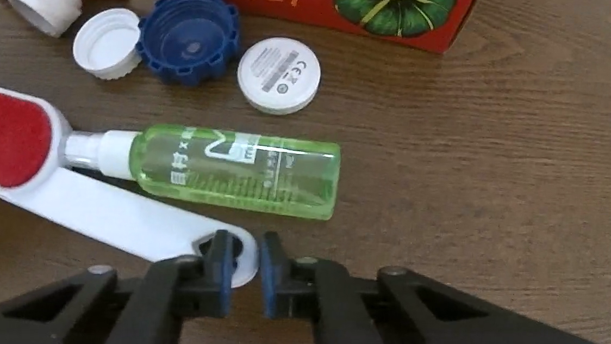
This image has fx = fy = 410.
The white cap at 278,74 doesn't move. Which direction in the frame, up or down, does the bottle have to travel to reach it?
up
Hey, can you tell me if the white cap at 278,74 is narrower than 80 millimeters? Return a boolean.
true
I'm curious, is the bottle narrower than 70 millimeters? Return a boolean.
true
